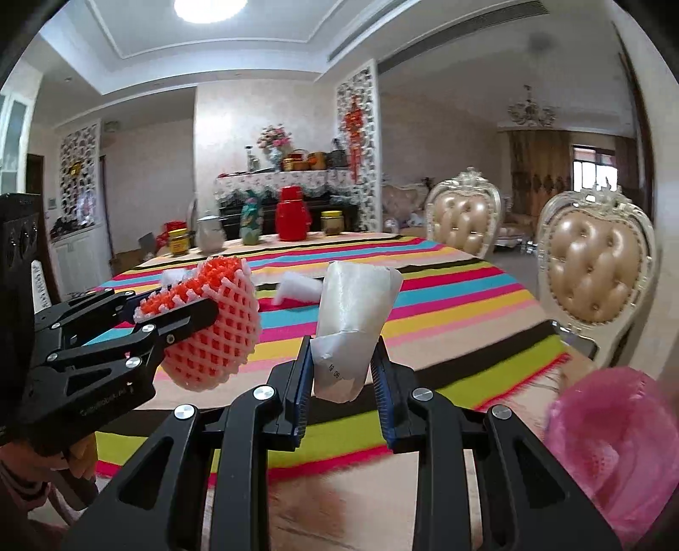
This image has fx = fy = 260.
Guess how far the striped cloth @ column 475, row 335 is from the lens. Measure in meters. 0.360 m.
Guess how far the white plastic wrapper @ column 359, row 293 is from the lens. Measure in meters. 0.117 m.
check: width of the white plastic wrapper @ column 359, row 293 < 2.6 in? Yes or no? Yes.
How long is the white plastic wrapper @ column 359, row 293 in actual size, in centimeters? 6.9 cm.
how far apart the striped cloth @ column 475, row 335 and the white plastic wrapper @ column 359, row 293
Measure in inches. 12.7 in.
